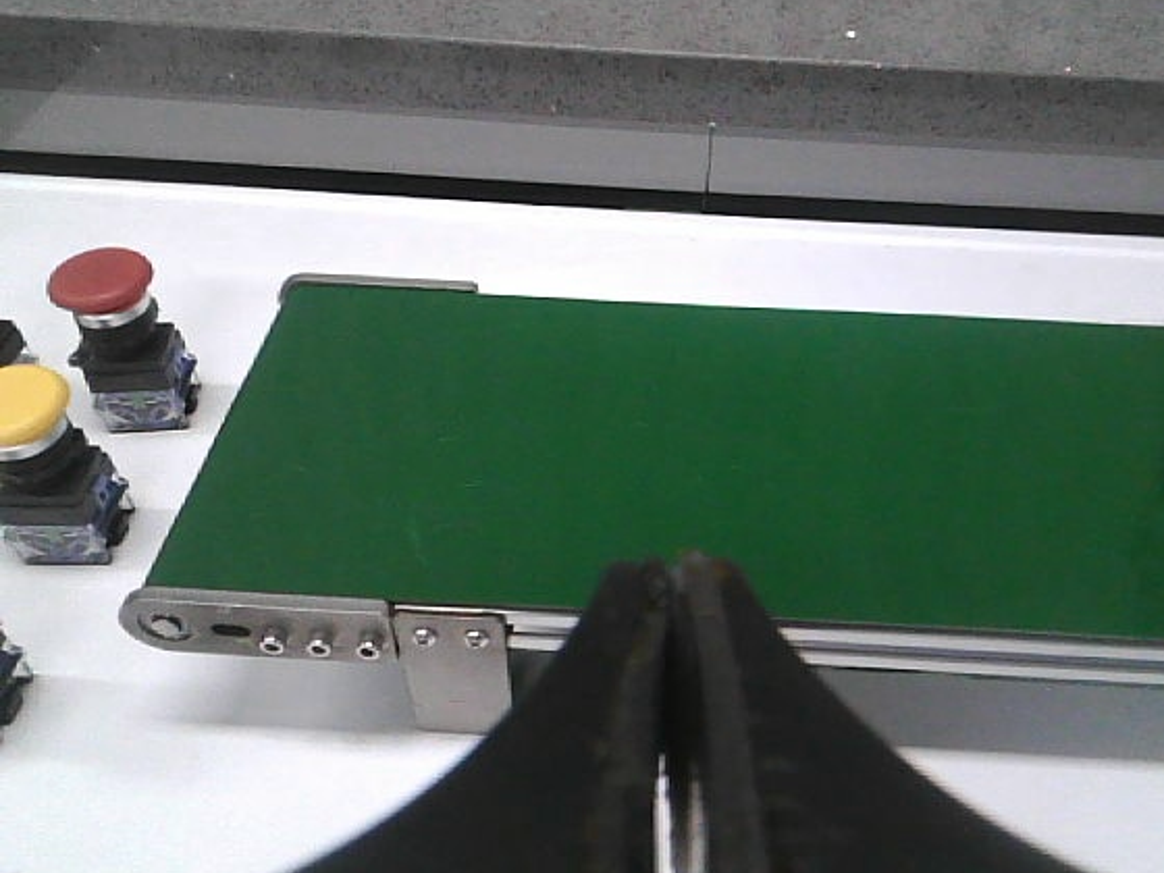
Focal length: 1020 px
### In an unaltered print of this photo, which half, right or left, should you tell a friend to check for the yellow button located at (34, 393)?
Left.

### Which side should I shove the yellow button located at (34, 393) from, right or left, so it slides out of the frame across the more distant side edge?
Left.

